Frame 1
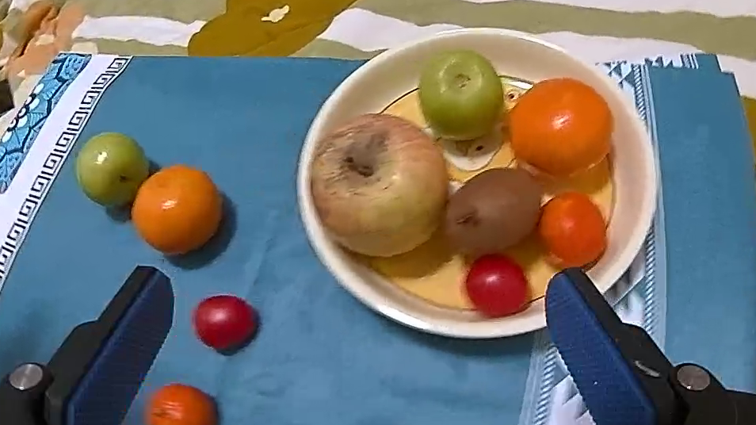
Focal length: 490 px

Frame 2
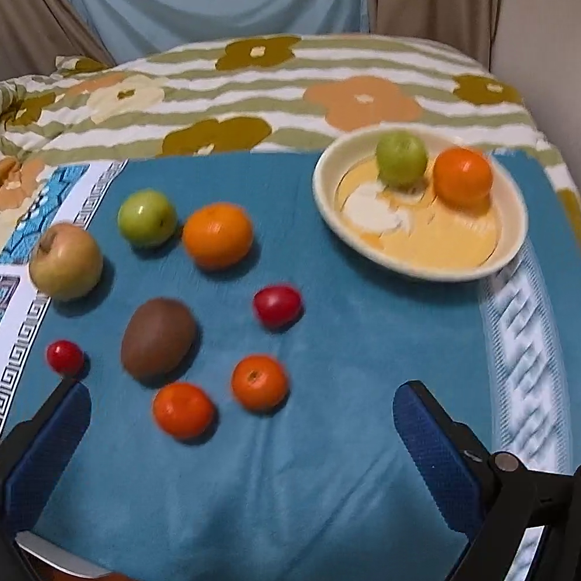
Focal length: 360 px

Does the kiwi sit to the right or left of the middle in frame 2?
Left.

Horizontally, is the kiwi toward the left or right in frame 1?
Right.

